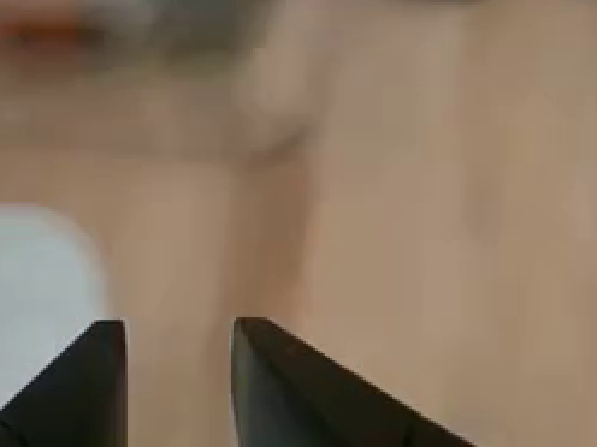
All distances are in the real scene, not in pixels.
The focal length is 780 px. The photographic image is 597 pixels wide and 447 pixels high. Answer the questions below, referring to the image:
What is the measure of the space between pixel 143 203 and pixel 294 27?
8.6cm

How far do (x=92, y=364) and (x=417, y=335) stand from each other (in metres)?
0.179

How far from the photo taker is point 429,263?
26.3cm

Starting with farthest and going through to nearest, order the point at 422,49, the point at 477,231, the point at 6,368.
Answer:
the point at 422,49 → the point at 477,231 → the point at 6,368

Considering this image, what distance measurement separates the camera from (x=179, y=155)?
10.76 inches

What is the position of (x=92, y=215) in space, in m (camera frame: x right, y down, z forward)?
(-0.071, -0.003, 0.265)

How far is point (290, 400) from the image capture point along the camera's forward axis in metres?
0.083

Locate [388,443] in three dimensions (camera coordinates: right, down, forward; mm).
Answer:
(8, 20, 73)

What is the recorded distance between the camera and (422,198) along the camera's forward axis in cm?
27.0

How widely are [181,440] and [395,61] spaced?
0.150m

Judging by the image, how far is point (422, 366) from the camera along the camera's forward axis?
0.823 ft

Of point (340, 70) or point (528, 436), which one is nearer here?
point (528, 436)

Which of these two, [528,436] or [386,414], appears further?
[528,436]

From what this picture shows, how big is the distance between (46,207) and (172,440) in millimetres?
92

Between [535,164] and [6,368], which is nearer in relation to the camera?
[6,368]

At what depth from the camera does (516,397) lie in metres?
0.249

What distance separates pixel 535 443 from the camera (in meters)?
0.244

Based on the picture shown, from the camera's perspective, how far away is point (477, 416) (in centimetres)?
24.6

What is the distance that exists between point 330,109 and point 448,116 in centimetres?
3.9

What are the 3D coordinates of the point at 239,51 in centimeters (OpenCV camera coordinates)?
(-2.2, -6.3, 28.8)

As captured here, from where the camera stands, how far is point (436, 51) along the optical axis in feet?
0.949

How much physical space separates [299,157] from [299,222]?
0.078ft

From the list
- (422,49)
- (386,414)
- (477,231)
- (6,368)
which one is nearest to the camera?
(386,414)
